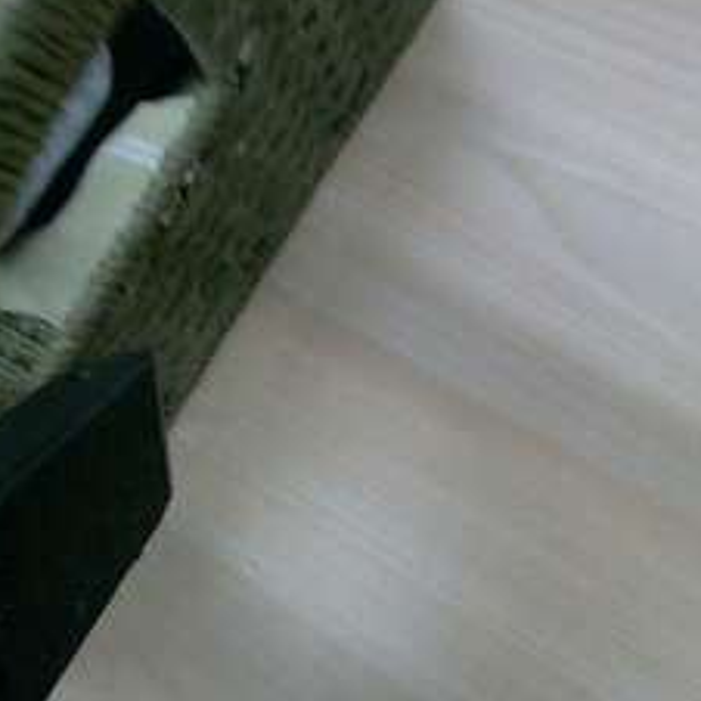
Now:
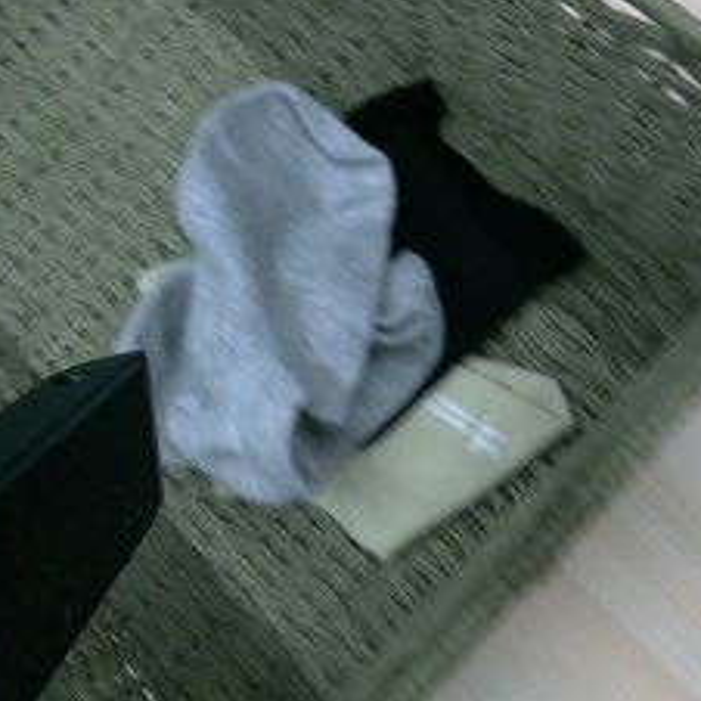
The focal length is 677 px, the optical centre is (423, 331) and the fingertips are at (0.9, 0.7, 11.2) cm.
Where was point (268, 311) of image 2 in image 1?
out of view
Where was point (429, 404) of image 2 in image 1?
[109, 147]
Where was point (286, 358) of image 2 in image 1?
out of view
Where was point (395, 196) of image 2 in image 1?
out of view
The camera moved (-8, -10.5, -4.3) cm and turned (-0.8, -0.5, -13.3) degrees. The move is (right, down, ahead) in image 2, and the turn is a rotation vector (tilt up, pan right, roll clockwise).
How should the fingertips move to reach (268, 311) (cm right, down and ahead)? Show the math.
In image 1: out of view, so can't triangulate
Depth by eye ≈ 20.2 cm
Right of the camera = (x − centre x) × depth ÷ focal length = (268 − 423) × 20.2 ÷ 677 = -4.6 cm
Down from the camera = (y − centre y) × depth ÷ focal length = (311 − 331) × 20.2 ÷ 677 = -0.6 cm
Offset = (right, down, depth) − fingertips = (-4.6, -0.6, 20.2) − (0.9, 0.7, 11.2) = (-5.5, -1.3, 9.0) cm
Between the fingers? no
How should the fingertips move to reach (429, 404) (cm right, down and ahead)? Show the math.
In image 1: (109, 147)
Lens distortion: small
Without the rotation = (109, 147) rotated by (0.8, 0.5, 13.3) degrees = (166, 71)
Shift in y = 71 − 404 = -333 px
Pixels from centre = 71 − 331 = -260 px
Depth = (focal length × move down − pixels from centre × move ahead) ÷ shift = (677 × (-10.5) − (-260) × (-4.3)) ÷ (-333) = (-7108.5 − 1118) ÷ (-333) = -8226.5 ÷ (-333) = 24.7 cm
Right of the camera = (x − centre x) × depth ÷ focal length = (429 − 423) × 24.7 ÷ 677 = 0.2 cm
Down from the camera = (y − centre y) × depth ÷ focal length = (404 − 331) × 24.7 ÷ 677 = 2.7 cm
Offset = (right, down, depth) − fingertips = (0.2, 2.7, 24.7) − (0.9, 0.7, 11.2) = (-0.7, 2.0, 13.5) cm
Between the fingers? no
